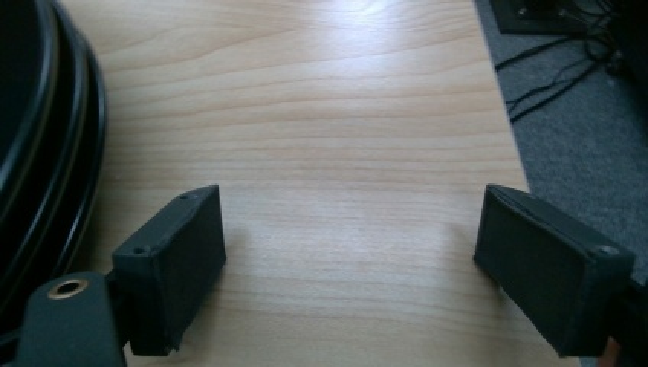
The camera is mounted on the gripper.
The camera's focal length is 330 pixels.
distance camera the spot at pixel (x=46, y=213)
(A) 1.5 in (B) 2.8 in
(B) 2.8 in
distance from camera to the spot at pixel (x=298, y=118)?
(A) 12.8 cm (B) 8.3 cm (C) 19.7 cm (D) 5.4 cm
(A) 12.8 cm
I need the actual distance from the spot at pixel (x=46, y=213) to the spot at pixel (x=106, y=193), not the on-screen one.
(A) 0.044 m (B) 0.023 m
(A) 0.044 m
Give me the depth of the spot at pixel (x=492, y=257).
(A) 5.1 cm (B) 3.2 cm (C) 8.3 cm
(C) 8.3 cm
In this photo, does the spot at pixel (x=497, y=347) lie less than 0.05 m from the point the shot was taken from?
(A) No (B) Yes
(A) No
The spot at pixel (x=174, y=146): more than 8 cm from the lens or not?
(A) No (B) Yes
(B) Yes
